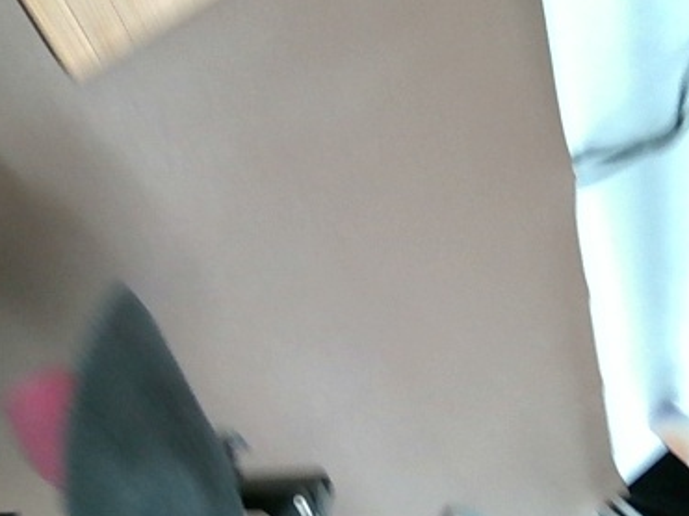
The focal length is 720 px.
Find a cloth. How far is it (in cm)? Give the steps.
Position in the image: (143, 431)
Opposite edges: (66, 503), (207, 421)
Size in the image = √((207 - 66)² + (503 - 421)²) = 163 px
True size ≈ 5.9 cm
Depth = focal length · true size / size in the image = 720 · 5.9 / 163 = 26.1 cm
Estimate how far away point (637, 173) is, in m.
0.77
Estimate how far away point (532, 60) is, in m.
0.61
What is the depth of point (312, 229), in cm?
57.5
